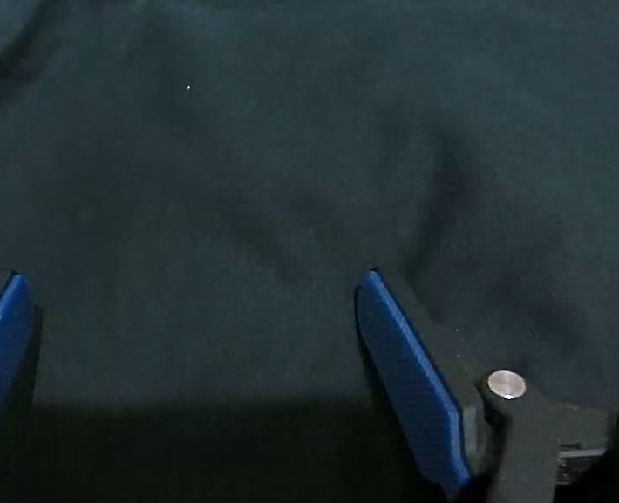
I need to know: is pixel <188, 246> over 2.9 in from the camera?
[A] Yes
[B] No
A
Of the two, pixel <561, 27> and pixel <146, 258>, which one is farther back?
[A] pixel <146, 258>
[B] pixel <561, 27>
B
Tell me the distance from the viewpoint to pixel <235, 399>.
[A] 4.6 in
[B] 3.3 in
A
